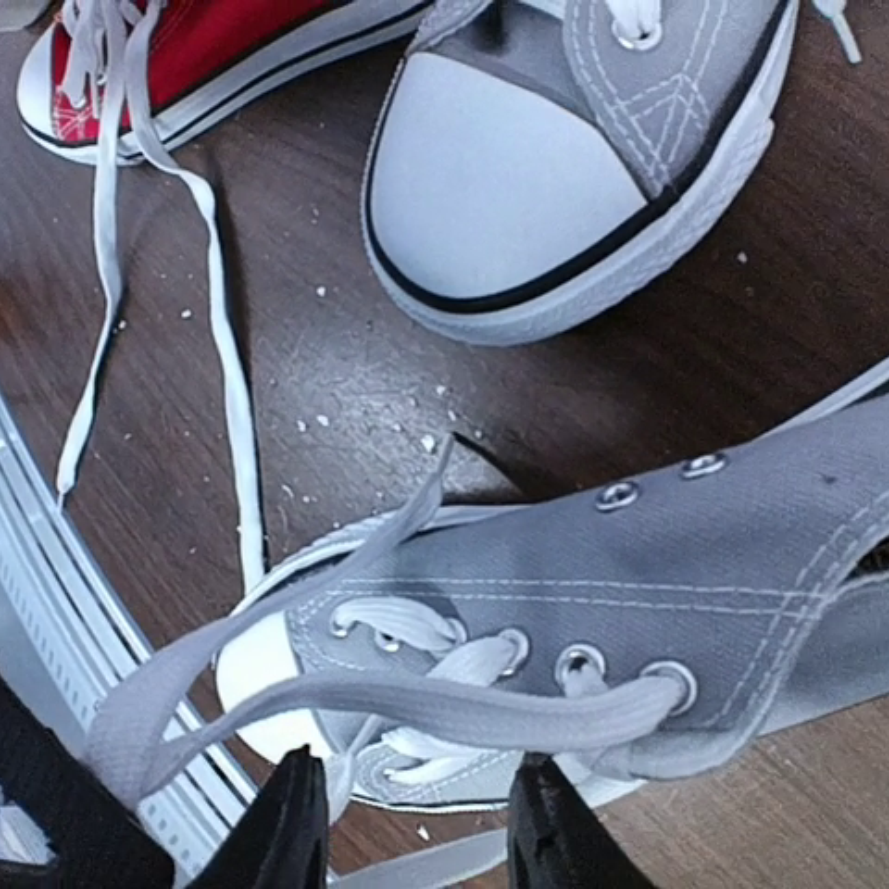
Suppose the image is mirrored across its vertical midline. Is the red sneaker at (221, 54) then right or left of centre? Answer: right
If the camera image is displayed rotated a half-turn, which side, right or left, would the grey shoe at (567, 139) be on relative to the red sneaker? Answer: left
